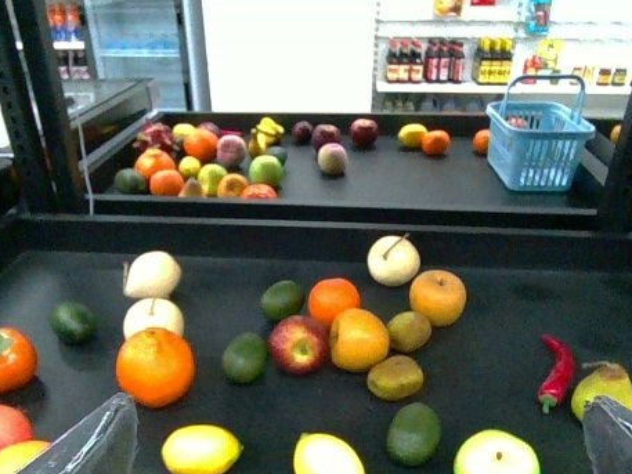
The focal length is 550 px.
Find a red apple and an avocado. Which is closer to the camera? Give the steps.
Red apple: pixel (298, 344), depth ≈ 72.6 cm
Avocado: pixel (412, 434), depth ≈ 60.1 cm
Comparison: 60.1 < 72.6
Closer to the camera: avocado
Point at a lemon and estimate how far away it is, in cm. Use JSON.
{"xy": [329, 473], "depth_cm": 54.3}
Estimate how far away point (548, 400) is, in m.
0.683
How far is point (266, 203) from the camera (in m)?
1.156
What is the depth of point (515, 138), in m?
1.384
